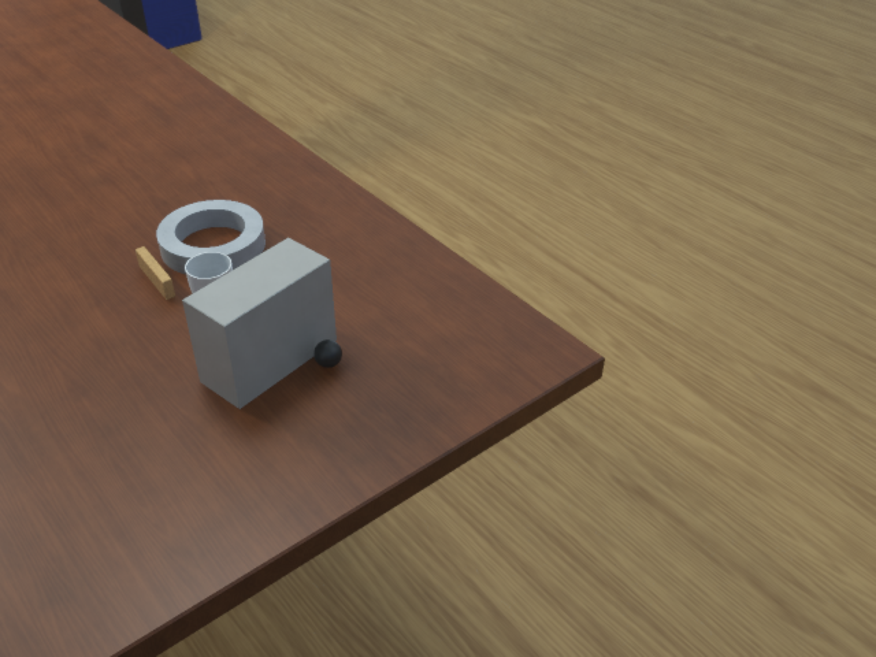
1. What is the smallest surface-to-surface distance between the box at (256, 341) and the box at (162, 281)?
about 12.1cm
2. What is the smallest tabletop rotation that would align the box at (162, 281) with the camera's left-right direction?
about 54 deg
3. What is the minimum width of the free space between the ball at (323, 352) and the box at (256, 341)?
about 0.5cm
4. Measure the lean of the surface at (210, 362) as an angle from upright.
about 0 deg
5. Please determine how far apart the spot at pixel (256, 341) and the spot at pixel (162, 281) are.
about 18.5cm
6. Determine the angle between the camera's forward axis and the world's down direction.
about 50 deg
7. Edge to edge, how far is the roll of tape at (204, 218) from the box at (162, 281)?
about 1.5cm
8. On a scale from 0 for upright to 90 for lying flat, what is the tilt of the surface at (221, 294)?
about 90 deg
